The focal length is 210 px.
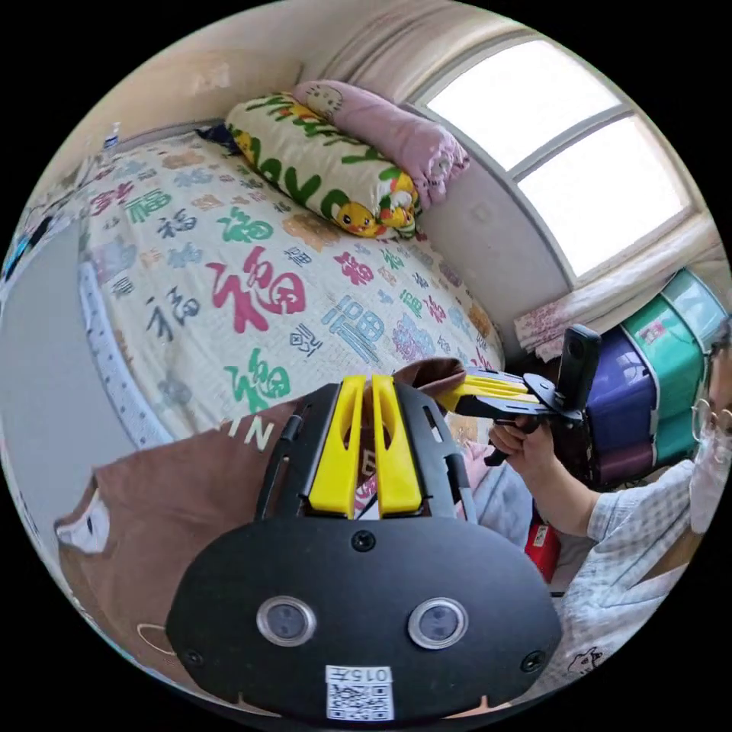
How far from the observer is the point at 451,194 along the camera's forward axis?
75.4 cm

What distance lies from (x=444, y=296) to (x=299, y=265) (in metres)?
0.598

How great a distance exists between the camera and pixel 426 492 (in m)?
0.062

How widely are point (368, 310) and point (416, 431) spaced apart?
0.444 metres

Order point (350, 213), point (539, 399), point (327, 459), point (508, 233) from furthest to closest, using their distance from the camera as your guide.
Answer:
point (508, 233) > point (350, 213) > point (539, 399) > point (327, 459)

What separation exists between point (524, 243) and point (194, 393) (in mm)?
1277

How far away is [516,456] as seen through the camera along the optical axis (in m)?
0.233

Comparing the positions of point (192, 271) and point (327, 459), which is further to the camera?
point (192, 271)

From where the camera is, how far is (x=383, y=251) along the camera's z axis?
66.8cm

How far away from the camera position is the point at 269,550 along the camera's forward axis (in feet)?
0.133

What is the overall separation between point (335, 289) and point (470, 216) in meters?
0.857

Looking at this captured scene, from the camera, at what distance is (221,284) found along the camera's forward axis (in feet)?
1.003

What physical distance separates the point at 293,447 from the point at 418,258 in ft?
3.077

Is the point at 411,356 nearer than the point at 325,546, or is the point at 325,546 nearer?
the point at 325,546

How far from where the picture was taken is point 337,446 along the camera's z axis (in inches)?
3.11

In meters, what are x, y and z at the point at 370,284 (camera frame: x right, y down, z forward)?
(0.003, -0.239, 0.542)

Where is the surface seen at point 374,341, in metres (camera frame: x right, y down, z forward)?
(0.009, -0.069, 0.463)

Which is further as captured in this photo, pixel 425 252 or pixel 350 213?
pixel 425 252

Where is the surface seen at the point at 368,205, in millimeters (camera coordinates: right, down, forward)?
(-3, -458, 478)

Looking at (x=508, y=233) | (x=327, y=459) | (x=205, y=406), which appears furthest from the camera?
(x=508, y=233)

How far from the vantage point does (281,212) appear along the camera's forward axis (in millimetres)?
459

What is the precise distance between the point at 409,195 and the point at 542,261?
2.385 feet

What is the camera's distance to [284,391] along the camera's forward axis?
31.4cm
